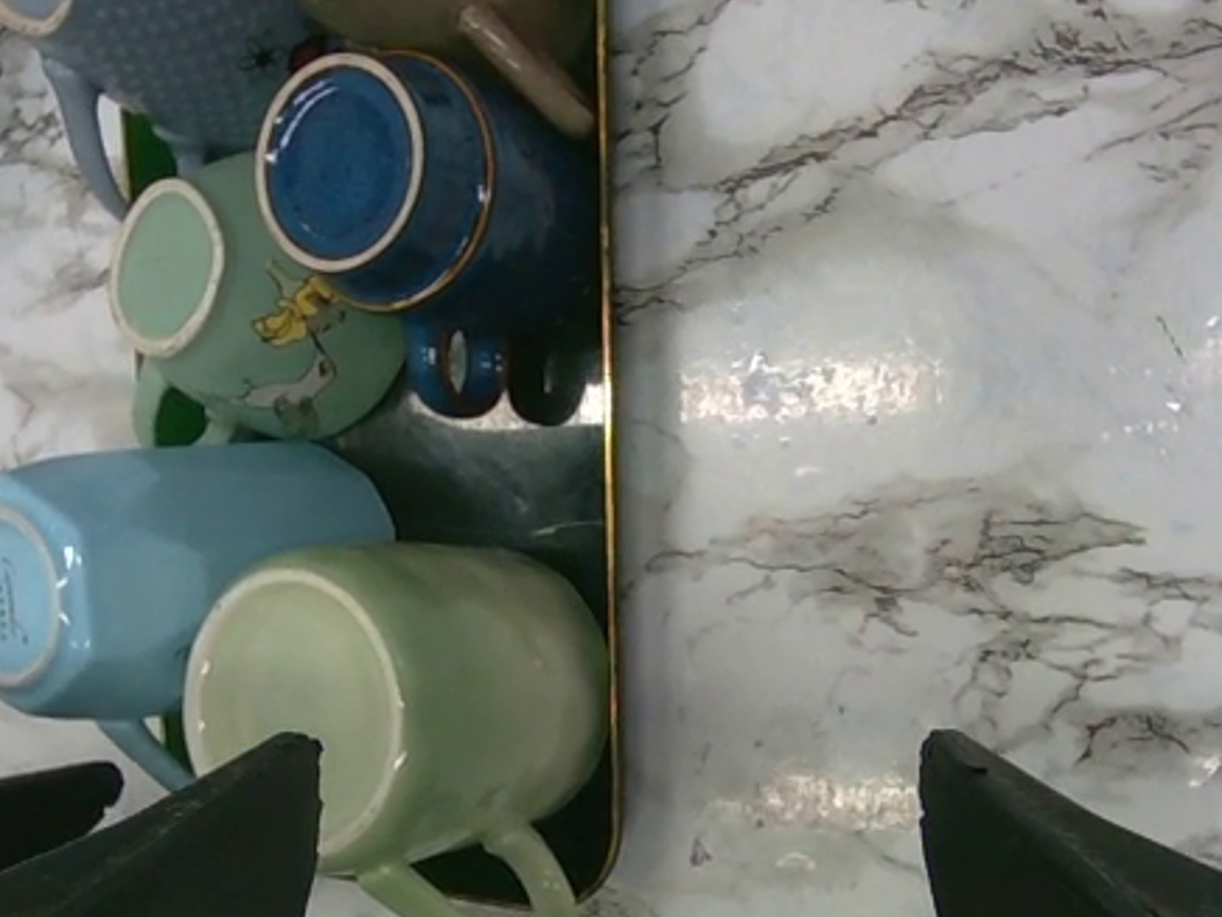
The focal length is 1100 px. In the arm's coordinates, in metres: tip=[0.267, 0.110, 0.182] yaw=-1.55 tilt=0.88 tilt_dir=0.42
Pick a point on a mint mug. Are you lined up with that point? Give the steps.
Mint mug: pixel (444, 668)
Where the gripper would land if lowered vertically: (899, 636)
Offset right in the image ≈ -0.090 m
Offset up in the image ≈ -0.002 m
Image right, in the arm's axes = (cos(yaw), sin(yaw)) = (cos(-1.55), sin(-1.55)) = (0.021, -1.000)
Image up, in the arm's axes = (-sin(yaw), cos(yaw)) = (1.000, 0.021)
Move = offset right × image right + offset up × image up = -0.090 × (0.021, -1.000) + (-0.002) × (1.000, 0.021) = (-0.004, 0.090) m
Goal = tip + move = (0.267, 0.110) + (-0.004, 0.090) = (0.263, 0.200) m
Length of the move = √((-0.004)² + 0.090²) = 0.090 m
Lined up (within 0.02 m)? 0.090 ≥ 0.02, so no
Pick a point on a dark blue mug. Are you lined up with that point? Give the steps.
Dark blue mug: pixel (413, 183)
Where the gripper would land if lowered vertically: (899, 636)
Offset right in the image ≈ -0.092 m
Offset up in the image ≈ 0.110 m
Image right, in the arm's axes = (cos(yaw), sin(yaw)) = (cos(-1.55), sin(-1.55)) = (0.021, -1.000)
Image up, in the arm's axes = (-sin(yaw), cos(yaw)) = (1.000, 0.021)
Move = offset right × image right + offset up × image up = -0.092 × (0.021, -1.000) + 0.110 × (1.000, 0.021) = (0.108, 0.094) m
Goal = tip + move = (0.267, 0.110) + (0.108, 0.094) = (0.375, 0.204) m
Length of the move = √(0.108² + 0.094²) = 0.143 m
Lined up (within 0.02 m)? 0.143 ≥ 0.02, so no
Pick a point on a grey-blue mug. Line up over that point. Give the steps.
Grey-blue mug: pixel (169, 23)
Where the gripper would land if lowered vertically: (899, 636)
Offset right in the image ≈ -0.182 m
Offset up in the image ≈ 0.169 m
Image right, in the arm's axes = (cos(yaw), sin(yaw)) = (cos(-1.55), sin(-1.55)) = (0.021, -1.000)
Image up, in the arm's axes = (-sin(yaw), cos(yaw)) = (1.000, 0.021)
Move = offset right × image right + offset up × image up = -0.182 × (0.021, -1.000) + 0.169 × (1.000, 0.021) = (0.165, 0.186) m
Goal = tip + move = (0.267, 0.110) + (0.165, 0.186) = (0.432, 0.296) m
Length of the move = √(0.165² + 0.186²) = 0.249 m
Already lined up (within 0.02 m)? 0.249 ≥ 0.02, so no
